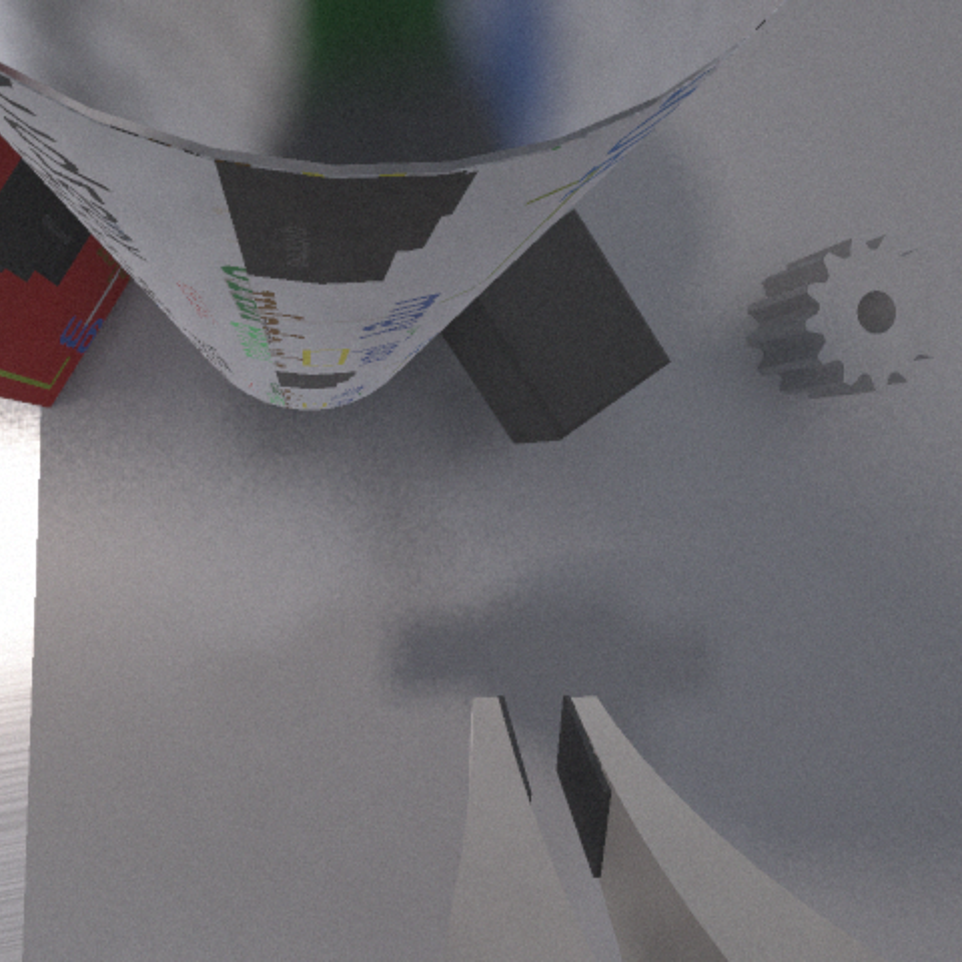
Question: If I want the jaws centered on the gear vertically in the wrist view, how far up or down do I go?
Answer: Up 0.049 m.

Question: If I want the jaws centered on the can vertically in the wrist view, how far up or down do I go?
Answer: Up 0.069 m.

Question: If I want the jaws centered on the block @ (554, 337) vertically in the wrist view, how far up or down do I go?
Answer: Up 0.050 m.

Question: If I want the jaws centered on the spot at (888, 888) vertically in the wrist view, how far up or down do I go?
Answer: Down 0.089 m.

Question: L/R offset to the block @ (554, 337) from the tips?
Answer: Right 0.012 m.

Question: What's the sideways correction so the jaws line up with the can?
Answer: Left 0.024 m.

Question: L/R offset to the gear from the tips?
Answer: Right 0.075 m.

